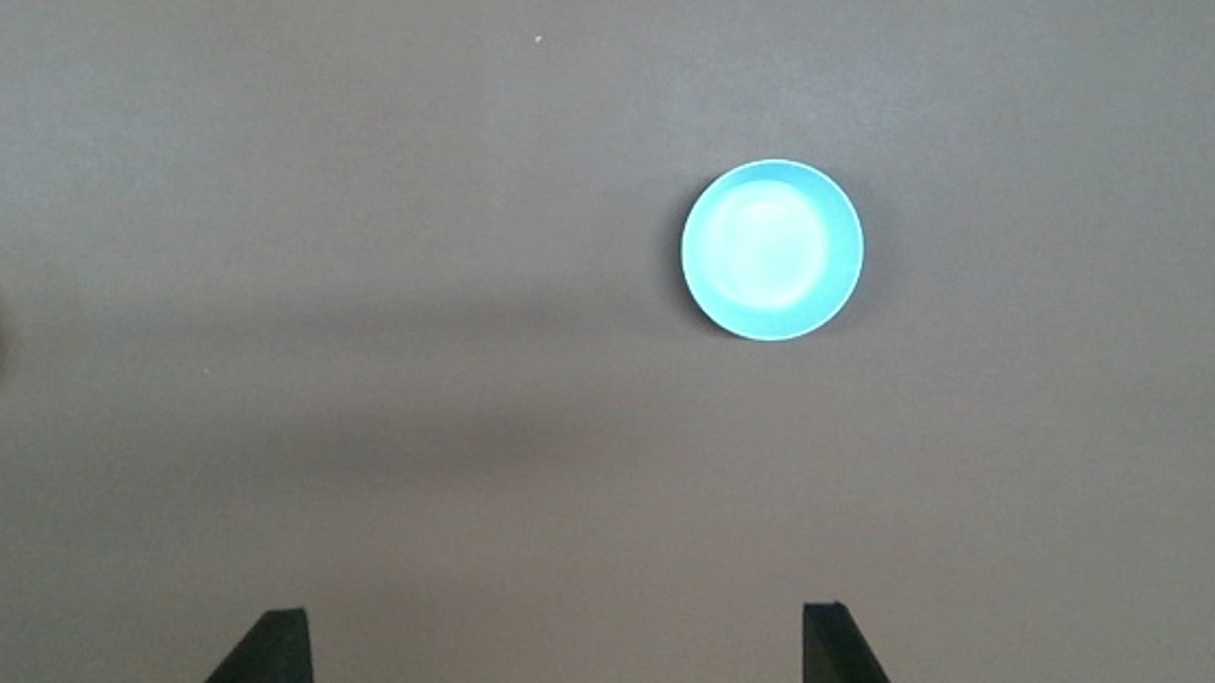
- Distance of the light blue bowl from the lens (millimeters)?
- Roughly 588 mm
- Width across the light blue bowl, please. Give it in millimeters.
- Roughly 123 mm
